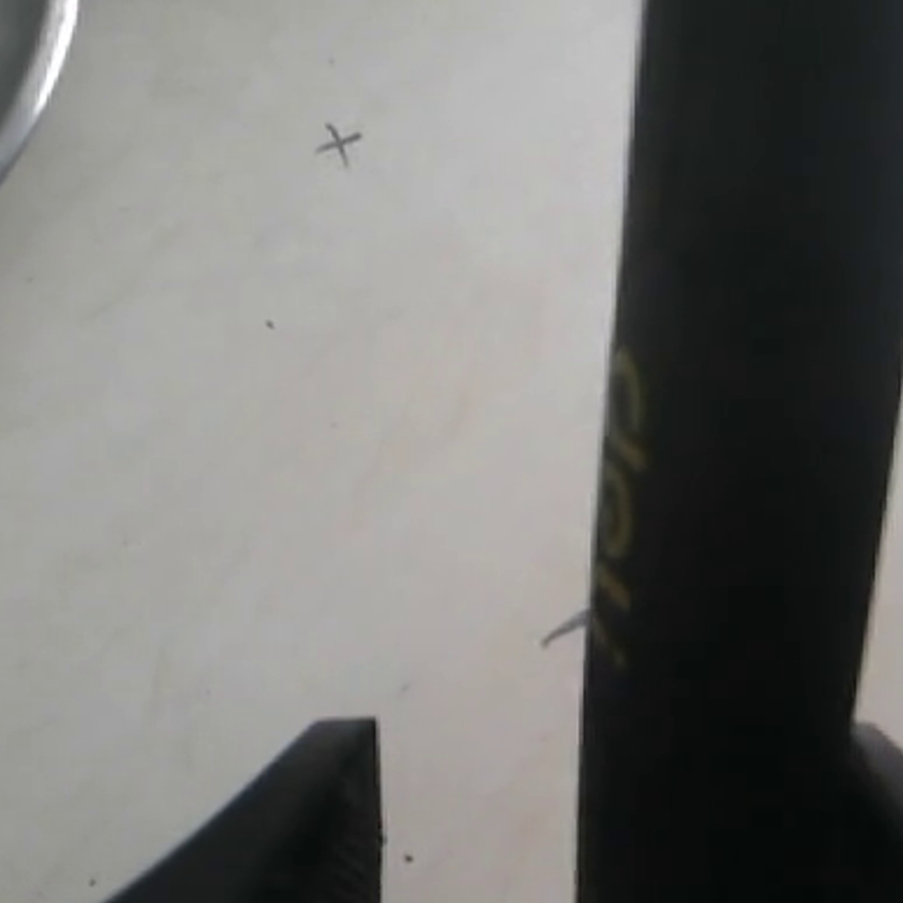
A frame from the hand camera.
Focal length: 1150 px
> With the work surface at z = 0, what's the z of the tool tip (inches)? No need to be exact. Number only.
3
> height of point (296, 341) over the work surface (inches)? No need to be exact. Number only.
0
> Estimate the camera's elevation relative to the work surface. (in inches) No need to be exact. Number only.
8
